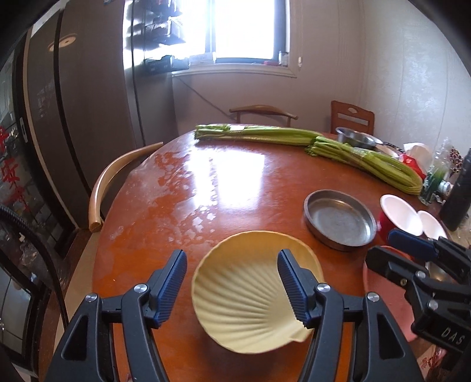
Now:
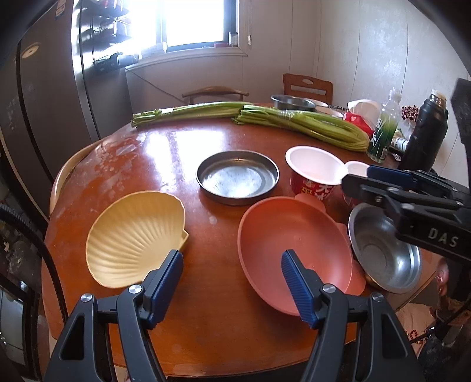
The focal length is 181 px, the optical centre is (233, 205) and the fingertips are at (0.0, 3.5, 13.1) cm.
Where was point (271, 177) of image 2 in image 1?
[365, 224]
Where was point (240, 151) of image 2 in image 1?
[336, 192]
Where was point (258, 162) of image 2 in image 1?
[353, 207]
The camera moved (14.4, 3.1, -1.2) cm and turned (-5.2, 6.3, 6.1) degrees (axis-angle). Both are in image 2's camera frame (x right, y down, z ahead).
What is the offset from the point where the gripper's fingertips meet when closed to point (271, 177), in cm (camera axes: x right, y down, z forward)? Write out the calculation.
In image 1: (365, 224)
Lens distortion: too large to triangulate
Depth by eye ~ 30.5 cm
Right of the camera = (x - centre x) * depth / focal length = (271 - 233) * 30.5 / 181 = 6.4 cm
Down from the camera = (y - centre y) * depth / focal length = (177 - 205) * 30.5 / 181 = -4.7 cm
Offset = (right, down, depth) - fingertips = (6.4, -4.7, 30.5) - (0.0, 3.5, 13.1) = (6.4, -8.2, 17.4) cm
Between the fingers? no
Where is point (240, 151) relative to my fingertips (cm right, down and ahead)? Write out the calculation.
In image 1: (336, 192)
Lens distortion: too large to triangulate
Depth by eye ~ 34.1 cm
Right of the camera ~ 1.3 cm
Down from the camera ~ -10.5 cm
Offset = (right, down, depth) - fingertips = (1.3, -10.5, 34.1) - (0.0, 3.5, 13.1) = (1.3, -14.0, 21.0) cm
Between the fingers? no
